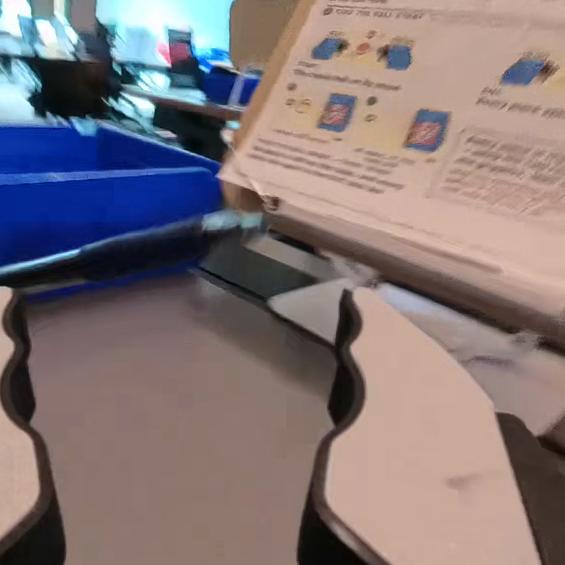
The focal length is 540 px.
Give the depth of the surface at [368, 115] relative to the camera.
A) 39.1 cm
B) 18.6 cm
A

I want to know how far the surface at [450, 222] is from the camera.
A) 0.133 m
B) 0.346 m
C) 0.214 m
B

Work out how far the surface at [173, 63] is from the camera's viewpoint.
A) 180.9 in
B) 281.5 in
A

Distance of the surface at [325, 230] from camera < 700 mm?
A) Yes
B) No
A

